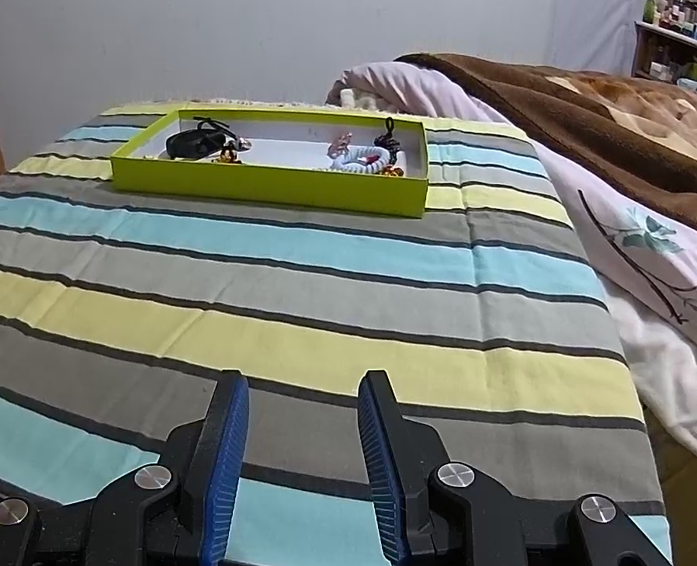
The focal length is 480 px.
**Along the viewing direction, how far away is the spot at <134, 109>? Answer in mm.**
It's roughly 599mm from the lens.

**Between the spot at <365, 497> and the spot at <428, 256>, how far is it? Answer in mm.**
My estimate is 188mm.

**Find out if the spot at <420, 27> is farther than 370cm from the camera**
No

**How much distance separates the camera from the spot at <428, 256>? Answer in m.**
I'd say 0.333m.

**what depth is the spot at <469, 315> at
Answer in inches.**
About 11.3in.

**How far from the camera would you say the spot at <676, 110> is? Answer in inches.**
It's roughly 38.5in from the lens.

